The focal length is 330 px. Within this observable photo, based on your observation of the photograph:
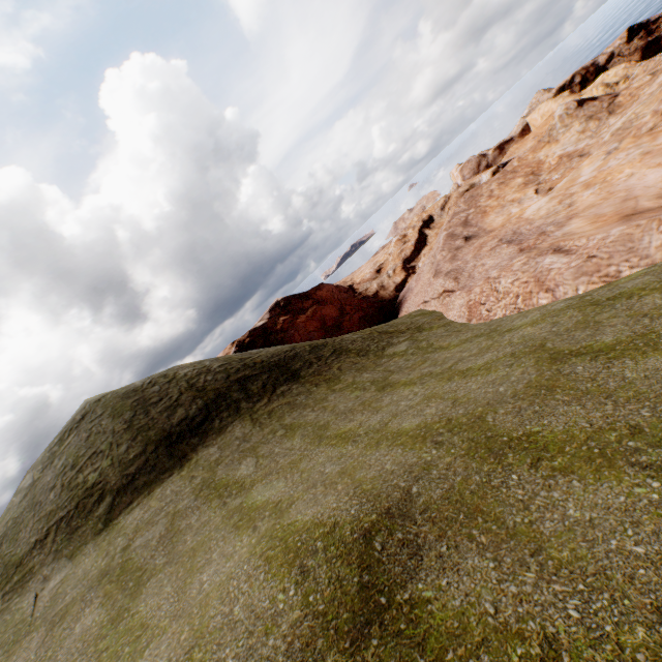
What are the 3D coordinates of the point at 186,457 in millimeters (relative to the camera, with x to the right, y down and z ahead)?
(-5919, 5198, 13578)

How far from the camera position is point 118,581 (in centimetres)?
870

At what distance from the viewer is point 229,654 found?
391cm

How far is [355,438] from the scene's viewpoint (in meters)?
9.09

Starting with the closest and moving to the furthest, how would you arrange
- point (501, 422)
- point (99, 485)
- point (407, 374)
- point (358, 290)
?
1. point (501, 422)
2. point (407, 374)
3. point (99, 485)
4. point (358, 290)

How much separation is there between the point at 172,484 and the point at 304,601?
10.2m

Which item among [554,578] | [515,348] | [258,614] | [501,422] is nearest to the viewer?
[554,578]

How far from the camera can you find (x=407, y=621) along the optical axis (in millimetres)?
3469

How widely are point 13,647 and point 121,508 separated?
4.05 meters

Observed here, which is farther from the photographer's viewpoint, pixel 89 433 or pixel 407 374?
pixel 89 433

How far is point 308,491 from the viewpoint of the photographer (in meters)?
7.22

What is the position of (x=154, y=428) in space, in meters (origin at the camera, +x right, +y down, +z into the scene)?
(-8.08, 4.48, 15.16)

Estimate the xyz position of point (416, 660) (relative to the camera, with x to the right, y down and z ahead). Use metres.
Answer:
(0.80, 3.08, 3.09)

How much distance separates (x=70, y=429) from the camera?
17.4m

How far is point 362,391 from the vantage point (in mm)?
12938

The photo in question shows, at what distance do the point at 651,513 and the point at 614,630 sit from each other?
134 cm

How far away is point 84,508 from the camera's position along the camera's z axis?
12836mm

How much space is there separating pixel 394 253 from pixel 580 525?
49264 mm

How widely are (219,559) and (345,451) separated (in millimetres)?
3531

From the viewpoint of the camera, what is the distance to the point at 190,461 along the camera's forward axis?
13.3m

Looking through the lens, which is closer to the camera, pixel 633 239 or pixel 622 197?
pixel 633 239

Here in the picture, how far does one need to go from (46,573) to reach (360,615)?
520 inches

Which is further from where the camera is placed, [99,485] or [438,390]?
[99,485]
